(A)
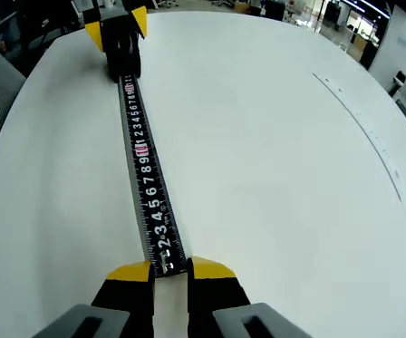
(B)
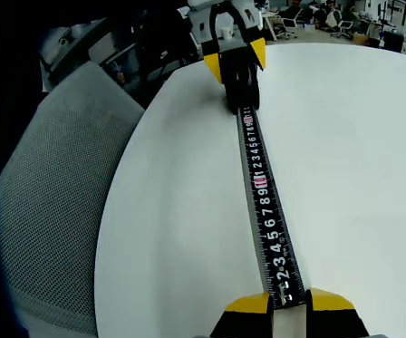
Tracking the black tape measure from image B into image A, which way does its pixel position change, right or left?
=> left
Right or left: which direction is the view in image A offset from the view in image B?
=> right
